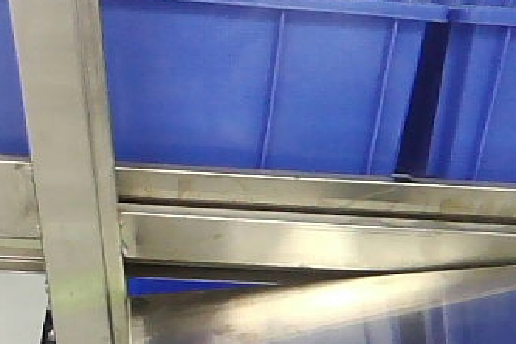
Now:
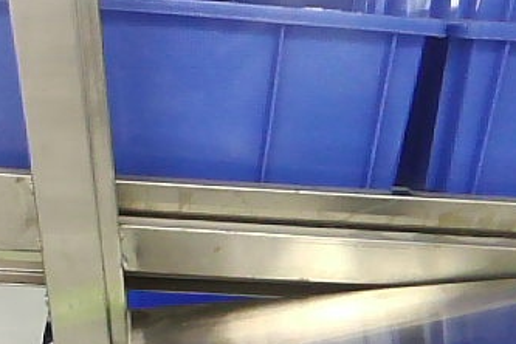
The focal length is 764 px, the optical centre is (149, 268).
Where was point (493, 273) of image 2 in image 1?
[494, 259]
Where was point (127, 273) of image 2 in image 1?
[127, 260]
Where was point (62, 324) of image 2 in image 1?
[62, 312]
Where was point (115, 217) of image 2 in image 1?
[115, 204]
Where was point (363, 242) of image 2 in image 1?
[364, 229]
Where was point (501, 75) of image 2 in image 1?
[502, 61]
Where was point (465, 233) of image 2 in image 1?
[466, 219]
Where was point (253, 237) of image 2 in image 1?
[253, 224]
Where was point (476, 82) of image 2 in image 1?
[477, 68]
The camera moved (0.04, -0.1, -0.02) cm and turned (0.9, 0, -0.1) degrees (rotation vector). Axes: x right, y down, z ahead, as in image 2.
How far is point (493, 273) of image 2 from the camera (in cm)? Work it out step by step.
Same point in image 1: (494, 259)
Lens distortion: small
Corrected for the turn = (494, 259) rotated by (-0.9, 0, 0.1) degrees = (494, 272)
Parallax in x = 494 - 493 = 1 px, too small to triangulate
Estimated depth ≈ 66.3 cm
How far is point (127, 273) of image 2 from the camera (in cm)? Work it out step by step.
Same point in image 1: (127, 260)
Lens distortion: small
Corrected for the turn = (127, 260) rotated by (-0.9, 0, 0.1) degrees = (127, 272)
Parallax in y = 272 - 273 = -1 px, too small to triangulate
Estimated depth ≈ 64.6 cm
